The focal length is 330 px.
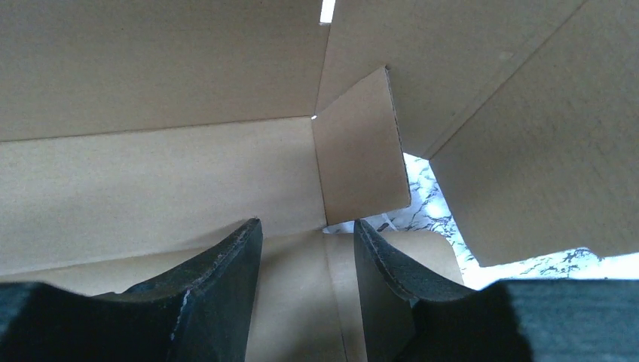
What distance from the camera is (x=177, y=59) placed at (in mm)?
122

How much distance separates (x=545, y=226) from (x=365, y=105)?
0.285 ft

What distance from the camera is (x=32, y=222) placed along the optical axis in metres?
0.142

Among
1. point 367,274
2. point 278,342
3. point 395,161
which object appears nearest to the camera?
point 367,274

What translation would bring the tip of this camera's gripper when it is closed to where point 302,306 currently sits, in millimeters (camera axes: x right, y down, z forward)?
(-2, 39, 7)

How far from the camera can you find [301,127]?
0.180 m

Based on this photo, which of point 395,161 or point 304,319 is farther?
point 304,319

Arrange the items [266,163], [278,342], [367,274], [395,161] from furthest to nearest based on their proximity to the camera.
[266,163] > [278,342] > [395,161] > [367,274]

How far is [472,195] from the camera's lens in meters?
0.161

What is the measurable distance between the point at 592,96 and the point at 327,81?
0.096 m

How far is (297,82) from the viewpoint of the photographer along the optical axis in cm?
14.8

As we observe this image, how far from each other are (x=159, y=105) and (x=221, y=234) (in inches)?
2.61

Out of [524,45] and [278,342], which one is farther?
[278,342]

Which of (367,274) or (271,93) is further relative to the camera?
(271,93)

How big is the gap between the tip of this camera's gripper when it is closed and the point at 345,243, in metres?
0.025

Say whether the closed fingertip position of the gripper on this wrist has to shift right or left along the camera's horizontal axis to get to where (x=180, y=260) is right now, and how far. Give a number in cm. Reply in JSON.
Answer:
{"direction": "left", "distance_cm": 5.7}

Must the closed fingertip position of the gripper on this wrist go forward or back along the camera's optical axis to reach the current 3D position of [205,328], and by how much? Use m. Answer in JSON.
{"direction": "back", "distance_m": 0.074}

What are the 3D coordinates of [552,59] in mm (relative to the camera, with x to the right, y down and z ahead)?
(73, -40, 102)

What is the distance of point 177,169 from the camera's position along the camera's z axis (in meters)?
0.167

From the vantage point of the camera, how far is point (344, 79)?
0.482 ft

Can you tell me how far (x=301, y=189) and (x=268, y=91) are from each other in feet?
0.171

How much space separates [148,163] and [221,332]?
110 millimetres

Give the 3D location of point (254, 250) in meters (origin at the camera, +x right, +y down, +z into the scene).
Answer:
(-0.027, 0.026, 0.130)

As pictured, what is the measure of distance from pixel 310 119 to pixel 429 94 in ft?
0.217

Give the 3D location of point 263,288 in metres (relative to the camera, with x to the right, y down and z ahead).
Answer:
(-0.028, 0.049, 0.155)

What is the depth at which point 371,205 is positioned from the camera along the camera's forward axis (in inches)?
5.51

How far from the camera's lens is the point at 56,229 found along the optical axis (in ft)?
0.473
